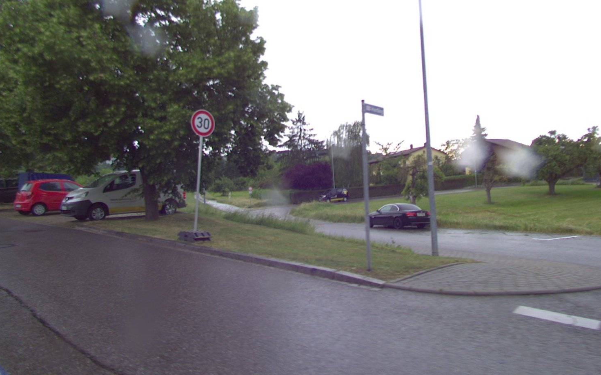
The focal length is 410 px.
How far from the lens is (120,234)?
10888mm

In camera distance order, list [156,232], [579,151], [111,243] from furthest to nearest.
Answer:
[579,151] → [156,232] → [111,243]

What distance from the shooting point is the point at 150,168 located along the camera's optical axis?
11.3 metres

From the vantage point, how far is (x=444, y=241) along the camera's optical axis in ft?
48.6

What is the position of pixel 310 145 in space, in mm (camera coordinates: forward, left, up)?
(64224, -1672, 6465)

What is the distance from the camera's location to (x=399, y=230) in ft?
70.9

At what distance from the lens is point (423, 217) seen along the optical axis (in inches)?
841

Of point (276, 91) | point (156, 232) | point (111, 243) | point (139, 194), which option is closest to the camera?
point (111, 243)

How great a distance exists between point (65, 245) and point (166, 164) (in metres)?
3.14

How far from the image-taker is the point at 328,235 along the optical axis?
11.7 metres

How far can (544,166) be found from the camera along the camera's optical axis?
41856 millimetres

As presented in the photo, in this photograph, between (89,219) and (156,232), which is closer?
(156,232)

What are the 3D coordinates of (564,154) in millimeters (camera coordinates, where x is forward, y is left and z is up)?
(40954, -27315, 3310)

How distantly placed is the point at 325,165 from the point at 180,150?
47674mm

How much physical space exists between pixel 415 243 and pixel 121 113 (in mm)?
10322

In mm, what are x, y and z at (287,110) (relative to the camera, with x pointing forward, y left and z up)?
(14232, 454, 2637)

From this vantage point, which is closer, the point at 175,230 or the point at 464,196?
the point at 175,230

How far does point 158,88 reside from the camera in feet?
35.9

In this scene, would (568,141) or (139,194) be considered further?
(568,141)

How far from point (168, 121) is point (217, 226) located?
3866mm

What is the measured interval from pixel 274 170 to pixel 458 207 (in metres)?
30.2

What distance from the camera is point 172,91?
36.2ft

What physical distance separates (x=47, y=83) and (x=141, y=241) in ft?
13.8
